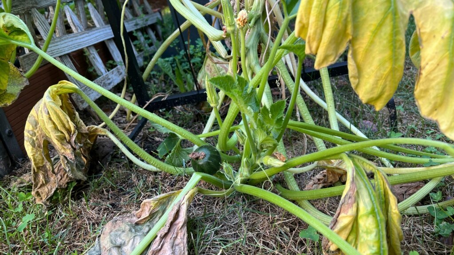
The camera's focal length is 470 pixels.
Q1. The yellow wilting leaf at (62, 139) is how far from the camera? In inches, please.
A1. I'd estimate 39.2 in.

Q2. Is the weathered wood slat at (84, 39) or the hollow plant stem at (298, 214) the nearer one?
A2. The hollow plant stem is nearer the lens.

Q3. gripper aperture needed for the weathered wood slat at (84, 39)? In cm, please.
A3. Somewhere near 4.1 cm.

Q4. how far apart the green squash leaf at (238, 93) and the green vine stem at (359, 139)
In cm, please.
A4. Close to 30.2 cm.

